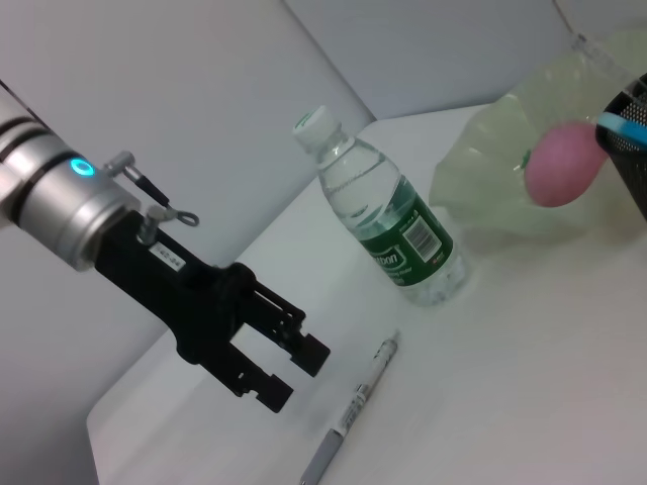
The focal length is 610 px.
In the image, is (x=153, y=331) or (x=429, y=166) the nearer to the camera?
(x=429, y=166)

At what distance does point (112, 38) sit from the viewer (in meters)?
0.794

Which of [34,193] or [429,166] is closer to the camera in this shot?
[34,193]

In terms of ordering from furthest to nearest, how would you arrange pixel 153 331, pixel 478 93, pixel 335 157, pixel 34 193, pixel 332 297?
1. pixel 153 331
2. pixel 478 93
3. pixel 332 297
4. pixel 335 157
5. pixel 34 193

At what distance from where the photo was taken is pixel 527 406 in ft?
1.168

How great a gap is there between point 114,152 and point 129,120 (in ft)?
0.152

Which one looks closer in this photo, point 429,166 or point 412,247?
point 412,247

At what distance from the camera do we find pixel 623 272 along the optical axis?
384mm

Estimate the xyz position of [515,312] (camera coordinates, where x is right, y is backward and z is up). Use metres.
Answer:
(0.127, -0.422, -0.047)

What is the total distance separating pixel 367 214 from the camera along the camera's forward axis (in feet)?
1.471

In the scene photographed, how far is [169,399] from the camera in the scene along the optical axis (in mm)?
690

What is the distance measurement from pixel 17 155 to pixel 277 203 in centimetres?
57.2

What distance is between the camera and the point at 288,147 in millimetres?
912

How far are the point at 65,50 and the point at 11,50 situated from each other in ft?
0.199

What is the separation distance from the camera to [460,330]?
0.445m

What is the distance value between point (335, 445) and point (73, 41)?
0.617m

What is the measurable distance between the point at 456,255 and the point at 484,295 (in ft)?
0.138

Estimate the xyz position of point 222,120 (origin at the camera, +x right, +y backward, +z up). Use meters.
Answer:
(-0.152, -0.867, 0.174)

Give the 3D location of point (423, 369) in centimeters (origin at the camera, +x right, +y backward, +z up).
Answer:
(6.7, -44.0, -9.0)

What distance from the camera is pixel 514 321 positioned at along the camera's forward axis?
16.36 inches

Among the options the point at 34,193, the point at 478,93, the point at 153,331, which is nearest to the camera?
the point at 34,193

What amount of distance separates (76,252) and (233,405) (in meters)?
0.266

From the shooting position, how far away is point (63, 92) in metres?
0.782
